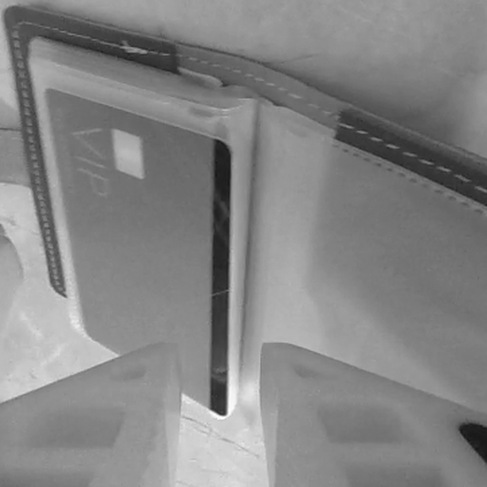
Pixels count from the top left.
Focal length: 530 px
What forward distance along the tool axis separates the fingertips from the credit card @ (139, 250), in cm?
4.5cm.
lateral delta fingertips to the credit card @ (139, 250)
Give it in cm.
2.0cm left.
